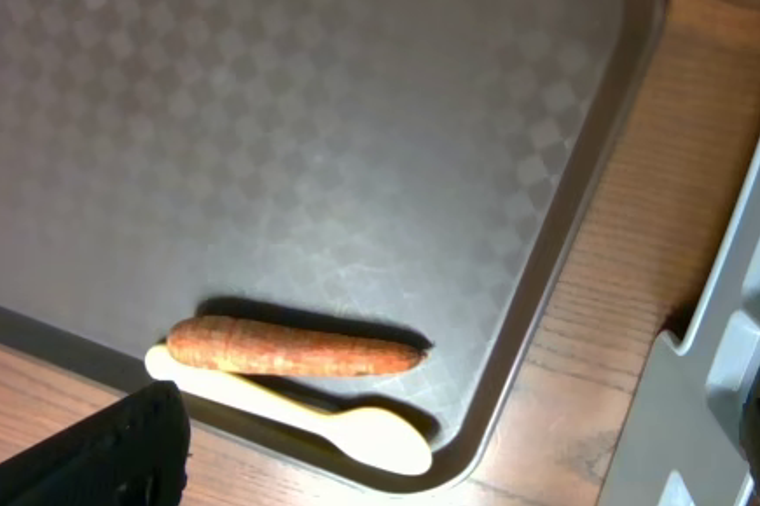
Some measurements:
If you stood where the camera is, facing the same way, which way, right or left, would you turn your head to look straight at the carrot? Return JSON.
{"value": "left"}

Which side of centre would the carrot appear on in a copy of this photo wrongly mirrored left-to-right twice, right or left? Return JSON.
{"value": "left"}

